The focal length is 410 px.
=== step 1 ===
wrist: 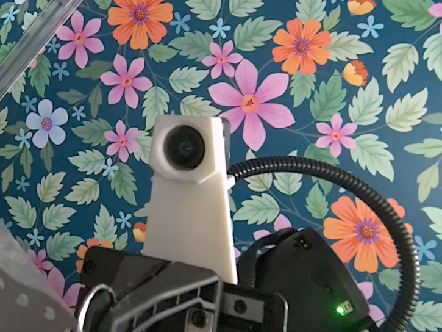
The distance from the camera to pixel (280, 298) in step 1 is 21.2 cm.
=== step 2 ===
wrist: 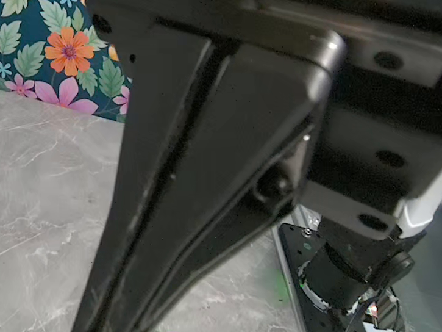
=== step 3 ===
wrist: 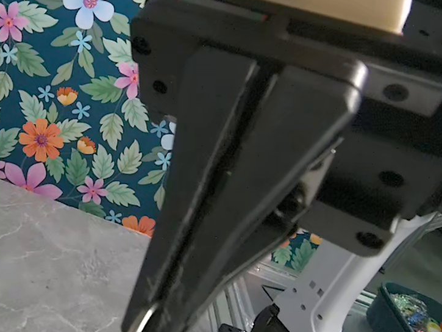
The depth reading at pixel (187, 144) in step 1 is 21.6 cm.
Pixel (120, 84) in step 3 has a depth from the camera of 71.5 cm.
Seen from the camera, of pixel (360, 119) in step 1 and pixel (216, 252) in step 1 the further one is pixel (360, 119) in step 1.
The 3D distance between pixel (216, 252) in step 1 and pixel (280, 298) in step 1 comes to 3.6 cm.
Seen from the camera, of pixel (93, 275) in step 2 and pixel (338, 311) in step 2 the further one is pixel (338, 311) in step 2.
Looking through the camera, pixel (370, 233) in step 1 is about 75.6 cm away.
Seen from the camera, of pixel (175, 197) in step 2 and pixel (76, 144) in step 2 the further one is pixel (76, 144) in step 2.
